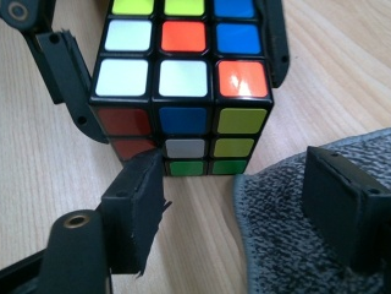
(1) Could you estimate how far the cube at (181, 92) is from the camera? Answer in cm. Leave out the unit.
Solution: 7.4
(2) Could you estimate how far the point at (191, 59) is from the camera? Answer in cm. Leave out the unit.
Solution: 7.8
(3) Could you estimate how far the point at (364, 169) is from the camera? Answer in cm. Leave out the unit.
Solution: 8.5
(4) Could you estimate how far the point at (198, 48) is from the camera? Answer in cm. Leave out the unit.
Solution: 7.9
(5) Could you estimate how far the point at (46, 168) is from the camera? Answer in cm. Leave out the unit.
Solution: 13.0
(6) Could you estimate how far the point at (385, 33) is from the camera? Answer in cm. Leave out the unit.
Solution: 17.8
